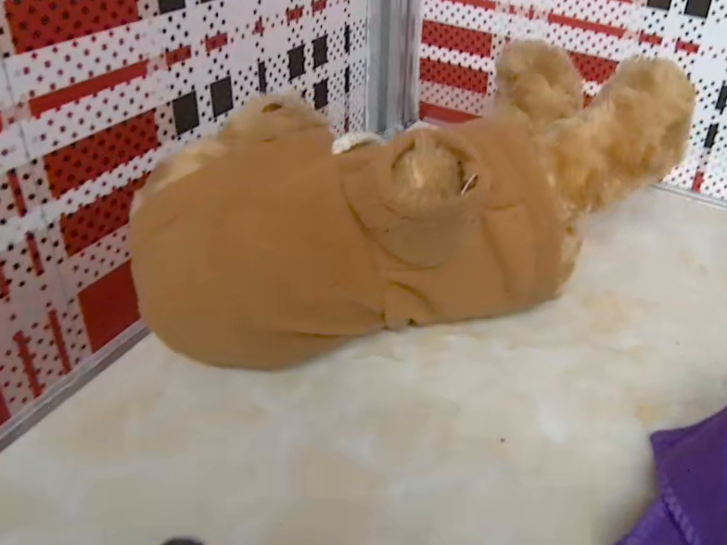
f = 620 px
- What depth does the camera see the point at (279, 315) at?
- 29.9 cm
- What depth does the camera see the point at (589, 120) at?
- 32.0 cm
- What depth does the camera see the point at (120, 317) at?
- 41.3 cm
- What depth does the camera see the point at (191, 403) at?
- 31.6 cm
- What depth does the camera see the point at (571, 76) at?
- 39.7 cm
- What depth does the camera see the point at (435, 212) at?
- 25.2 cm
